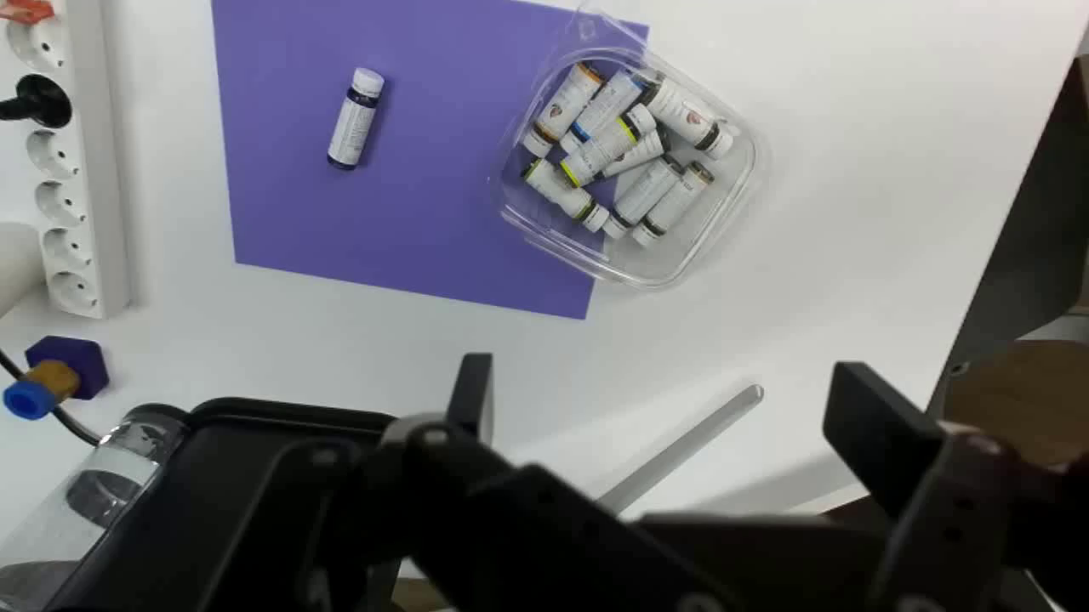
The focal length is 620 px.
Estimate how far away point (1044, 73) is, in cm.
48.1
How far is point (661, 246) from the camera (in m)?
0.545
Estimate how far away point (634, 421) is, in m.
0.663
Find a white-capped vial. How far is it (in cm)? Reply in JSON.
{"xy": [682, 194], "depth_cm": 50.6}
